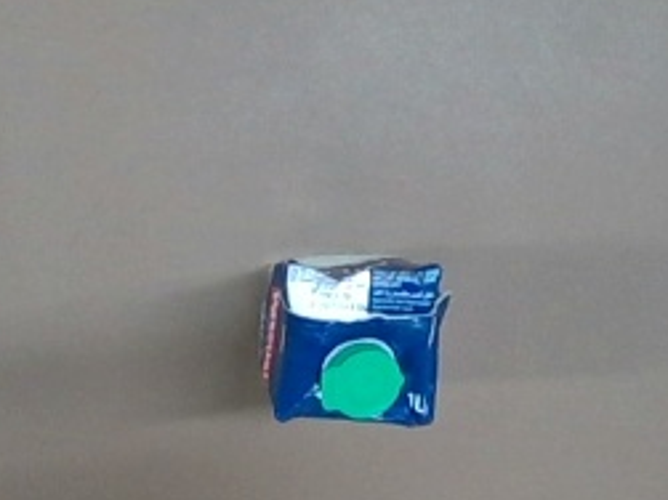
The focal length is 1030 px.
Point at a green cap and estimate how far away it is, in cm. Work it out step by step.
Pixel: (357, 376)
Edge pixels: (323, 378), (403, 378)
Apparent size = 403 - 323 = 80 px
Real size ~ 3.3 cm
Distance = focal length * real size / apparent size = 1030 * 3.3 / 80 = 42.5 cm
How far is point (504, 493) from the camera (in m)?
0.64
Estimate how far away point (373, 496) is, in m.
0.64
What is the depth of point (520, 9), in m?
0.60
